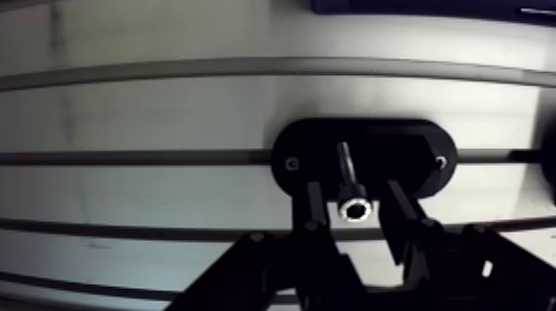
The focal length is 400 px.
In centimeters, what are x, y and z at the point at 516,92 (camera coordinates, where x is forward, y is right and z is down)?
(20.5, 14.2, -3.8)

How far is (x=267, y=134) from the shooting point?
0.216m

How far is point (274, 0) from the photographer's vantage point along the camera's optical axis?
19.2cm

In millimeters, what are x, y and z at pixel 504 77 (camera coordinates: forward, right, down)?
(209, 135, -47)

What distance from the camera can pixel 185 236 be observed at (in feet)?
0.794

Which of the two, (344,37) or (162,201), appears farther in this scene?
(162,201)

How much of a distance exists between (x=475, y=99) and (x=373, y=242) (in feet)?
0.347

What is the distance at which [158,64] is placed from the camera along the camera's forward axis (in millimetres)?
209

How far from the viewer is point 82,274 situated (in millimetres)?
250

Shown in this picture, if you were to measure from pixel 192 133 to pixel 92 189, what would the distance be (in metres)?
0.077

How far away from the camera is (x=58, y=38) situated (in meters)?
0.197

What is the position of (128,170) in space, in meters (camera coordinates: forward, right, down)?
(0.224, -0.088, 0.009)

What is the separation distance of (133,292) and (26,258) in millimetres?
88

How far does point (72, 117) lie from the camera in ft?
0.699

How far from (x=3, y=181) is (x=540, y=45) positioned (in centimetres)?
35.7

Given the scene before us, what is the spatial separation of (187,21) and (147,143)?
71 mm

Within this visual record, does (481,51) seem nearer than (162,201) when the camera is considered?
Yes

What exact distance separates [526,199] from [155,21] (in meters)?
0.252

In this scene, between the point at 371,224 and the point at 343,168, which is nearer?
the point at 343,168

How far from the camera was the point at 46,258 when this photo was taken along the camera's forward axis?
0.247m

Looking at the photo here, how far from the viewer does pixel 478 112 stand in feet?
0.690
